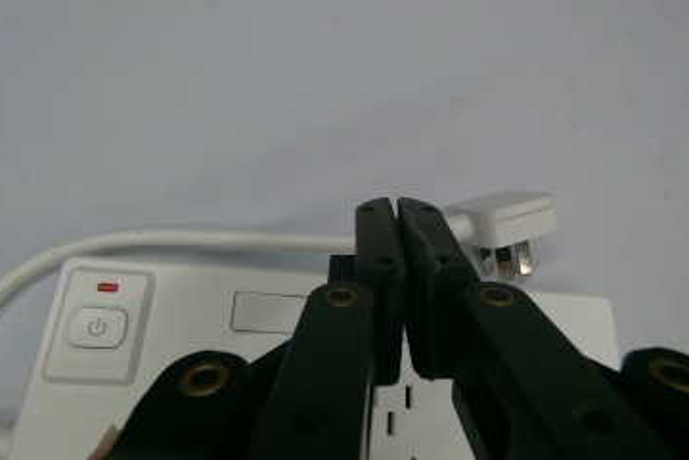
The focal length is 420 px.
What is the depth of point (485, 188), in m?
0.21
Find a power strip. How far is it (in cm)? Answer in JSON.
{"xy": [138, 313], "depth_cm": 14.4}
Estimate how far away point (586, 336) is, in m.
0.17
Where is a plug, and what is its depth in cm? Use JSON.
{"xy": [508, 217], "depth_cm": 16.5}
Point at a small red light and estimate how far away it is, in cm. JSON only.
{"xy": [104, 286], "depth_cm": 14.5}
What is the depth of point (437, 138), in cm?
21.3
